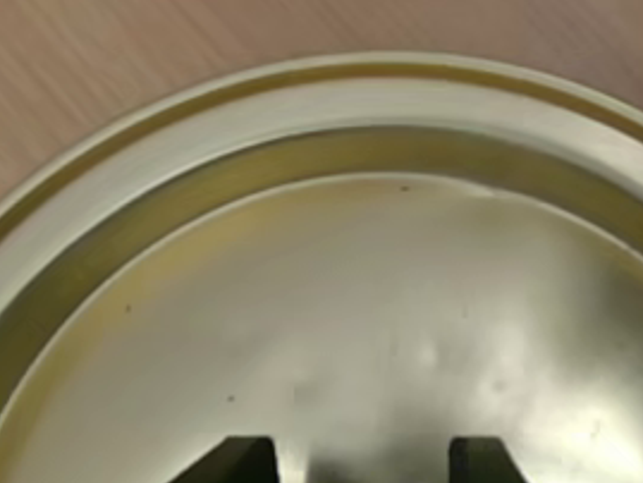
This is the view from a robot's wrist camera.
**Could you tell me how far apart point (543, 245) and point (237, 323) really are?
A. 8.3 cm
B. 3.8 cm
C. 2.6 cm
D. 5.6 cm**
D

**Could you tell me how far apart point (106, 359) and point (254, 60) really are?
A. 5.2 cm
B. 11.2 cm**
B

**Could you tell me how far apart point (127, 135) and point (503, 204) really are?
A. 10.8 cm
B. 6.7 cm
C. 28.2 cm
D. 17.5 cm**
B

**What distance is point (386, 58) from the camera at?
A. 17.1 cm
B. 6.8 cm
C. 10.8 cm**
A

